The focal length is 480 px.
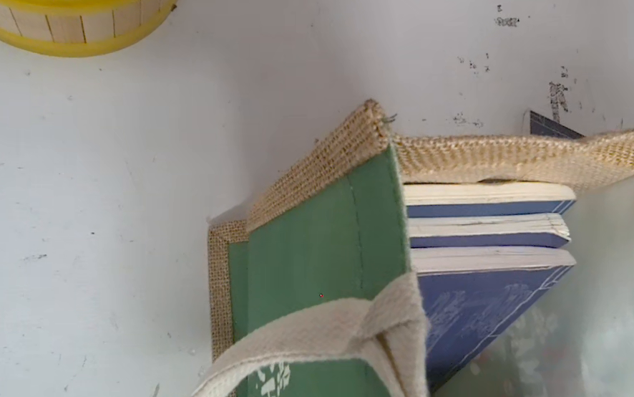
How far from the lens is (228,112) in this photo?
35.6 cm

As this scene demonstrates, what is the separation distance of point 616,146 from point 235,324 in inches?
9.40

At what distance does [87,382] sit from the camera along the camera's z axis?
298mm

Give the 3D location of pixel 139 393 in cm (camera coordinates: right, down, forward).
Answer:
(-11.1, 11.4, 30.8)

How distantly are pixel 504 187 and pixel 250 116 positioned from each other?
202mm

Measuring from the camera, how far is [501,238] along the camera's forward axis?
22.5 cm

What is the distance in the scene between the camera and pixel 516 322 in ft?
0.962

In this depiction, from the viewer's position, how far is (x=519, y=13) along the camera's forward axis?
1.579 ft

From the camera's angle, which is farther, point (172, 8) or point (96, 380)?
point (172, 8)

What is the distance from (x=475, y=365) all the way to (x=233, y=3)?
1.000 feet

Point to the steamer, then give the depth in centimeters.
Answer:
(58, 24), 28.5 centimeters

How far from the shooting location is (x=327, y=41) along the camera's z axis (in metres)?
0.395

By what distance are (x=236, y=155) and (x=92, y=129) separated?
9.6cm

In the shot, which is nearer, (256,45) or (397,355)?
(397,355)

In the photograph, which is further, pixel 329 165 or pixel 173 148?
pixel 173 148

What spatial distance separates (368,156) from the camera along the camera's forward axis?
0.466ft

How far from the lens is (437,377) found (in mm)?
314

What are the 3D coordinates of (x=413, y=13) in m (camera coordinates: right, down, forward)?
(0.088, -0.157, 0.432)
